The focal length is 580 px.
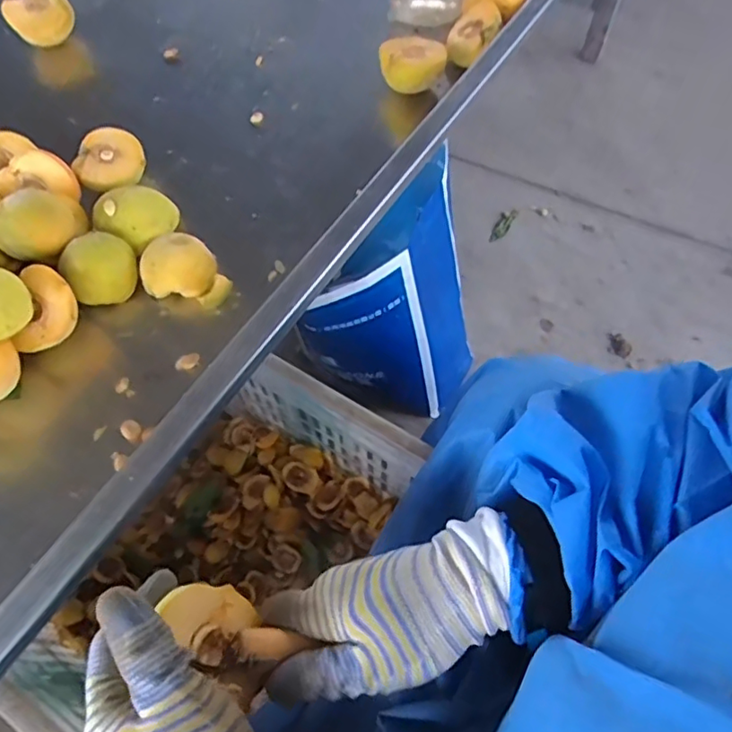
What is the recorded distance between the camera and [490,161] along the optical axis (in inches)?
39.64

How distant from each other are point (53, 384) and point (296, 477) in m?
0.289

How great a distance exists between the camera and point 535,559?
31.7 cm

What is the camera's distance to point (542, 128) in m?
1.027

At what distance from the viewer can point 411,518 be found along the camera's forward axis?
1.324 feet

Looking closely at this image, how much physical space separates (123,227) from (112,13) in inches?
14.86

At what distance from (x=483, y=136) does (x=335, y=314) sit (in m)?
0.601

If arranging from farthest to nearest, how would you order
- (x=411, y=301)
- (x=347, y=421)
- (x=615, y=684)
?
1. (x=411, y=301)
2. (x=347, y=421)
3. (x=615, y=684)

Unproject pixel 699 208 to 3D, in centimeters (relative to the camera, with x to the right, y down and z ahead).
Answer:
(53.5, -25.3, 92.4)

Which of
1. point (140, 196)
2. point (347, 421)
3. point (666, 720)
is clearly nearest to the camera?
point (666, 720)

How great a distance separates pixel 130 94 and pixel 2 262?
0.855ft

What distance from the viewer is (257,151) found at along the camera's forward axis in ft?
1.807

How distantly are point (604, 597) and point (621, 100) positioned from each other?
3.493 feet

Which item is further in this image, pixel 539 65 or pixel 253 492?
pixel 539 65

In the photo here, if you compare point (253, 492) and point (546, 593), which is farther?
point (253, 492)

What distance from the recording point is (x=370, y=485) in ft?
2.147

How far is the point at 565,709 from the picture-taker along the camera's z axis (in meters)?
0.247

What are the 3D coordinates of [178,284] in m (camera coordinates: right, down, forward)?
(-0.150, -0.065, 0.460)

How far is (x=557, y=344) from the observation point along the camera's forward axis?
33.85 inches

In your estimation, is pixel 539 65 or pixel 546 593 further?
pixel 539 65

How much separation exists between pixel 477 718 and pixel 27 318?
1.319 ft

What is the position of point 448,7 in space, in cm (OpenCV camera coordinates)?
(9.0, -38.7, 62.2)

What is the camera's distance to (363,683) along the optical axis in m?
0.294
